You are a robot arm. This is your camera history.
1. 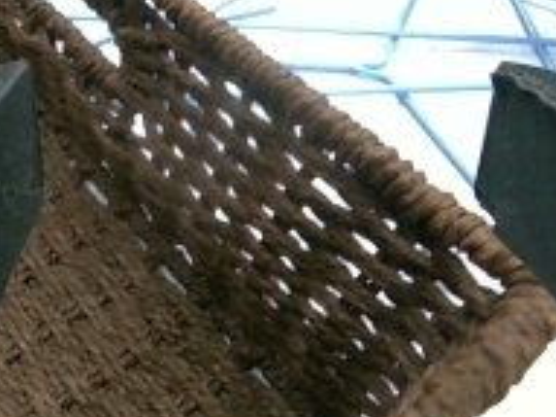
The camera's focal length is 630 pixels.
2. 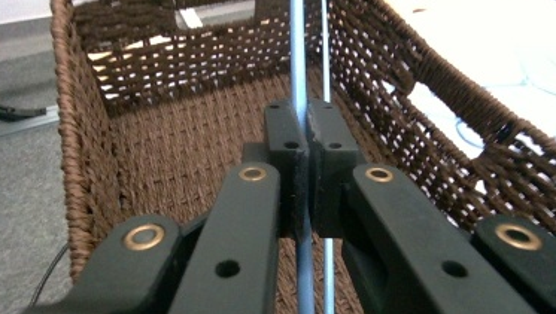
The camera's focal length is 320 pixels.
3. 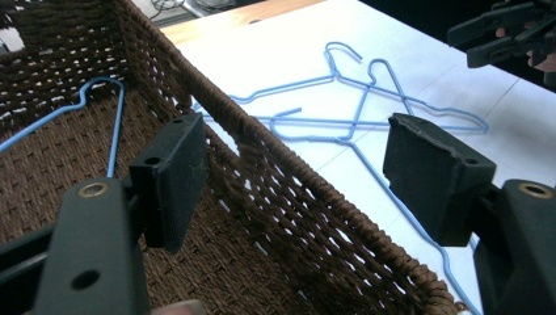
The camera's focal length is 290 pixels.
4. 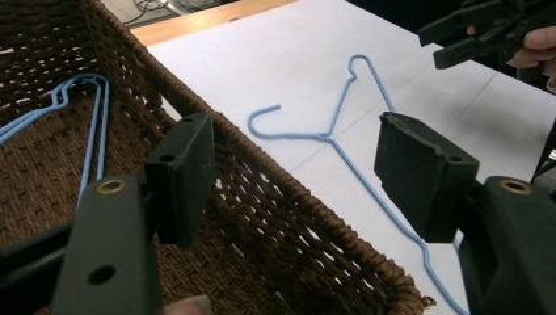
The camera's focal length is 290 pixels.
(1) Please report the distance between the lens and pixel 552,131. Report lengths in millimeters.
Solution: About 415 mm.
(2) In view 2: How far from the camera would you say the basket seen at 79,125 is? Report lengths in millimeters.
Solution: About 179 mm.
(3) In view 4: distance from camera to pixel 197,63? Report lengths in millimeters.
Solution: About 408 mm.
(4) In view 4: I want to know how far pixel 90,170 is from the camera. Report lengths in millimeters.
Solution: About 267 mm.
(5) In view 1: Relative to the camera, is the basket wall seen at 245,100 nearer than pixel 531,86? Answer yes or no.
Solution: No.
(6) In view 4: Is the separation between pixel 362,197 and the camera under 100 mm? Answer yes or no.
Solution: No.
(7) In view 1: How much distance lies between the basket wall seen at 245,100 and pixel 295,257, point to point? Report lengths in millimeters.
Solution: About 46 mm.
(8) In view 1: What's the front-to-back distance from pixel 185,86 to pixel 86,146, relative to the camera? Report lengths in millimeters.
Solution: About 76 mm.
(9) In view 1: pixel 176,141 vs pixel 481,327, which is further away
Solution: Pixel 176,141.
